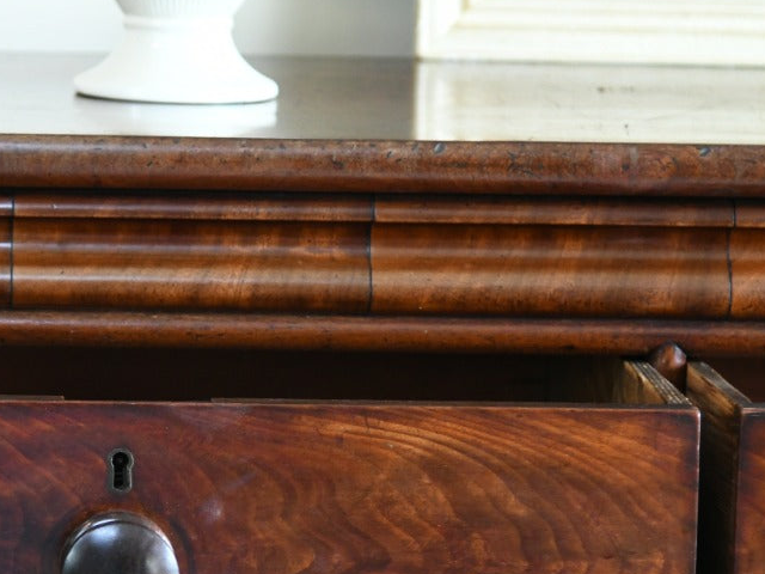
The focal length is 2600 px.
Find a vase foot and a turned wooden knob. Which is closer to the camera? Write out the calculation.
Vase foot: at (176, 65), depth ≈ 130.5 cm
Turned wooden knob: at (120, 573), depth ≈ 106.0 cm
Compare the depths: 106.0 < 130.5
Answer: turned wooden knob
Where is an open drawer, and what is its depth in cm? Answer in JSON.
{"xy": [108, 525], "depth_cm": 106.3}
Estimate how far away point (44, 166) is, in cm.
109.4
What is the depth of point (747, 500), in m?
1.066
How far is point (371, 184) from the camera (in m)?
1.102
